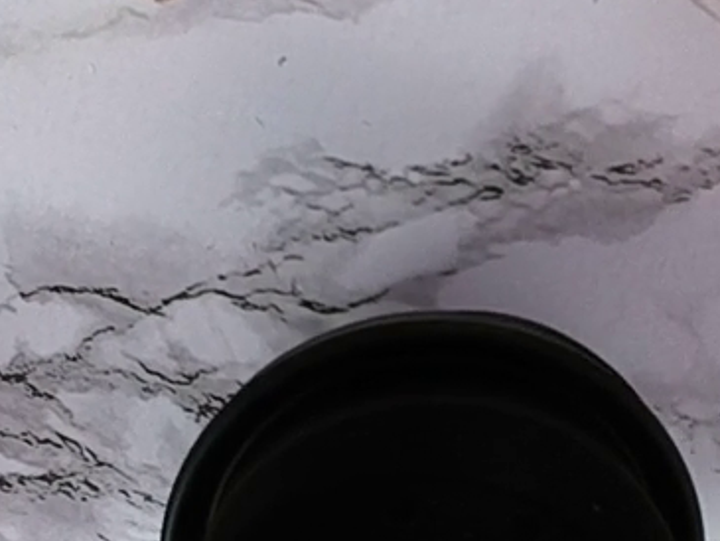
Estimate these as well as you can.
1. distance from camera to the black lid at (436,532)?
3.4 in.
2. Has the spot at pixel (304,16) got more than 2 in of space between it and the camera?
Yep.
3. How far back from the lens is the spot at pixel (480,518)?
3.3 in.
4. If you measured straight from the spot at pixel (38,184) to the spot at pixel (480,518) with a ruler, what would you get?
4.8 in.
5. If I drew a straight line from the spot at pixel (634,170) to the black lid at (436,532), how long would it be?
3.5 in.
6. Give me the range from the camera to the spot at pixel (190,243).
5.6 in.
7. Depth estimate for the spot at pixel (462,129), please.
5.4 in.
